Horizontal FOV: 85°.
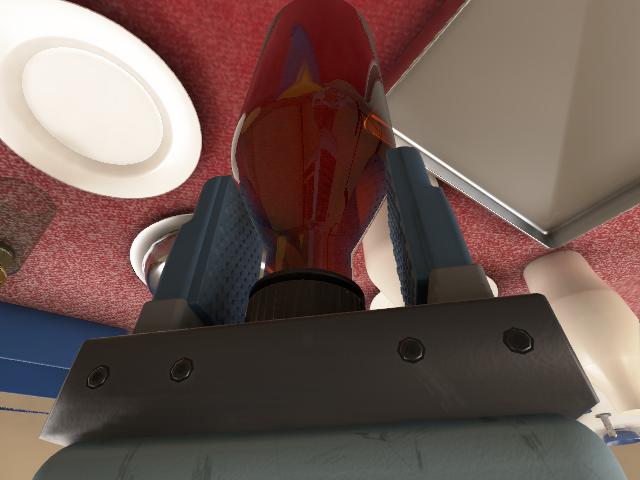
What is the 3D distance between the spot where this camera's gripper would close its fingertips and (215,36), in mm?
275

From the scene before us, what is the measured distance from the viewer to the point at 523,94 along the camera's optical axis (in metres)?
0.366

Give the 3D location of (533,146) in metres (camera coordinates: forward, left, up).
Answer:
(0.416, -0.256, 0.112)

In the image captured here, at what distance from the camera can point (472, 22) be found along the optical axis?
1.028ft

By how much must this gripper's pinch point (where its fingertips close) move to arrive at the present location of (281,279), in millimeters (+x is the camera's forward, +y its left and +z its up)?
(-45, 8, -24)

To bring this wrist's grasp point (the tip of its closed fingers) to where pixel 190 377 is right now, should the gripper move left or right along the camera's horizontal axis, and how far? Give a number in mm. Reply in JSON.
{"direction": "left", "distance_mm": 23}

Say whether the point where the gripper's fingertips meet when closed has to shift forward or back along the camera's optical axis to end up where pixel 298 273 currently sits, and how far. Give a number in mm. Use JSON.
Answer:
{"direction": "back", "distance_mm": 47}

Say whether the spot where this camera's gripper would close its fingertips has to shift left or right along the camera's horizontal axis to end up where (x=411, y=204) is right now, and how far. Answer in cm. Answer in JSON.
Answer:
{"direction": "right", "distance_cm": 2.6}

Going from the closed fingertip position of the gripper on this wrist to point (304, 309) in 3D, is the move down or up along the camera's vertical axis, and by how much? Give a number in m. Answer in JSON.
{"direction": "down", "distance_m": 0.029}

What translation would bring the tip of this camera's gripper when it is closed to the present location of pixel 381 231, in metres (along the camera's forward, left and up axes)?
(0.231, -0.065, -0.005)

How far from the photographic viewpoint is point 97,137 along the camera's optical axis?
1.284 feet

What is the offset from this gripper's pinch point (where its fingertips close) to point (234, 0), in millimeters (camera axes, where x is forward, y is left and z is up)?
(169, 73, 193)

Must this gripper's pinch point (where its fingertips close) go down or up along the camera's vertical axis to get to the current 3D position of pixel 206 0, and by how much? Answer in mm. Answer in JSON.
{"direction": "up", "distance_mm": 193}

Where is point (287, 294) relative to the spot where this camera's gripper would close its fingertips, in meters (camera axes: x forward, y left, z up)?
(-0.051, 0.006, -0.027)

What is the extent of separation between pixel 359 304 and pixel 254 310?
25 millimetres

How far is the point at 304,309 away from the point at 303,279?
0.40 inches

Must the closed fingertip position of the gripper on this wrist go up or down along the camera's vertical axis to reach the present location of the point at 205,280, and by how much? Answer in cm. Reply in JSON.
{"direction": "down", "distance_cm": 2.5}

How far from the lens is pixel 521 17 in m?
0.311

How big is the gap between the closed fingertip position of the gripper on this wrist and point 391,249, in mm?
227

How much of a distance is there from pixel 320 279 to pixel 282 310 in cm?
1.3
